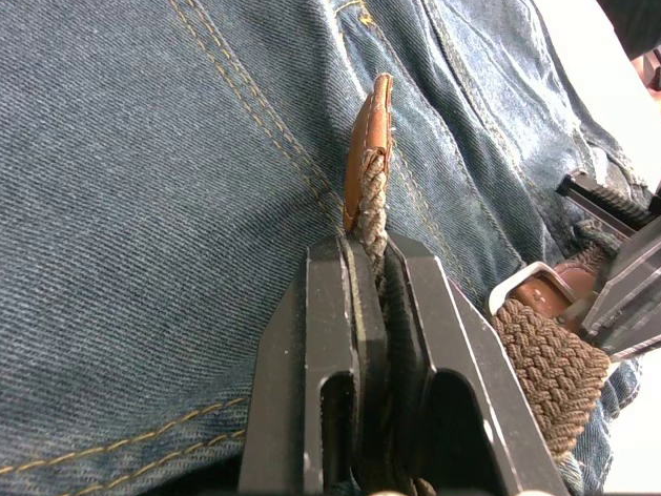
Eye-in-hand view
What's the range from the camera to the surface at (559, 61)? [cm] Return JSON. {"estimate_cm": 33.7}
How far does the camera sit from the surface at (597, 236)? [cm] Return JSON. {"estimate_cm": 18.4}
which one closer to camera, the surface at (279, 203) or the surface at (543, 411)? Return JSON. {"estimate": "surface at (543, 411)"}
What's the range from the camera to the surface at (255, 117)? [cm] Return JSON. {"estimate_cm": 12.3}
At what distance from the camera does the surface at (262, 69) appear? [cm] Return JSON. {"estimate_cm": 13.2}
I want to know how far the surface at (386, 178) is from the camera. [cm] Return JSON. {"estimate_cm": 8.4}
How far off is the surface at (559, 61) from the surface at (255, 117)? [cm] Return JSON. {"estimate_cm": 32.4}
